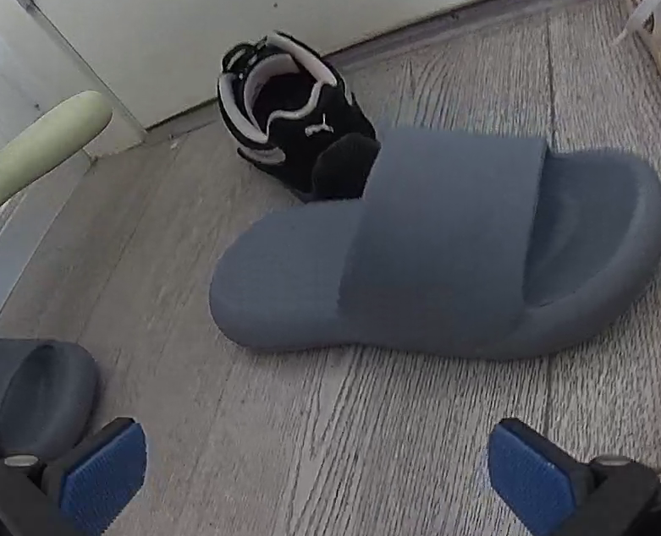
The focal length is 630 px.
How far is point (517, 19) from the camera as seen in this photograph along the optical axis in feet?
1.59

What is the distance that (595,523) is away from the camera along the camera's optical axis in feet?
0.24

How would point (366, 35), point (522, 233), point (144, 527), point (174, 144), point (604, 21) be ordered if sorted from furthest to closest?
point (174, 144), point (366, 35), point (604, 21), point (144, 527), point (522, 233)

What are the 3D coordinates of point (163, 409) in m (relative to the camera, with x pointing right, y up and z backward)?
(-0.108, -0.092, -0.397)

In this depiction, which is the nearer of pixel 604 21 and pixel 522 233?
pixel 522 233

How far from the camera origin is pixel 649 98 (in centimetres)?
34.6

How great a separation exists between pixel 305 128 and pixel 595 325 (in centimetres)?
22.0

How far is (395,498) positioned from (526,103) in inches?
10.70

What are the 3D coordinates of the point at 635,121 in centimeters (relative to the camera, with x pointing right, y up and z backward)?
(18.1, 8.8, -34.1)

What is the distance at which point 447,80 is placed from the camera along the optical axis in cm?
47.3

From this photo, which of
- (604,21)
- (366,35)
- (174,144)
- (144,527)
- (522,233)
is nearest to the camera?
(522,233)

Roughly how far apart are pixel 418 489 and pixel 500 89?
0.947 feet

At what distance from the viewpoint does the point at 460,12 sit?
513mm

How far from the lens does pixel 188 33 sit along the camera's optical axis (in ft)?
1.97

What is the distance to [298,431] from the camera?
1.077 feet

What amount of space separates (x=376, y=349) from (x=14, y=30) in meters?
0.58

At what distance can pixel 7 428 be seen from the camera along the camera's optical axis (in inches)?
16.03

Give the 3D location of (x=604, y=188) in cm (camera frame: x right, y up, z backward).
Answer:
(12.9, 3.7, -27.8)

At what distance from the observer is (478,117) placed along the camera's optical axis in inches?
16.62

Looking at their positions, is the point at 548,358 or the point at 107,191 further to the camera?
the point at 107,191

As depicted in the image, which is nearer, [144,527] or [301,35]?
[144,527]

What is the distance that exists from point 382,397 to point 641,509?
24.2cm

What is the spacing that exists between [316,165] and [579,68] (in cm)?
19.4
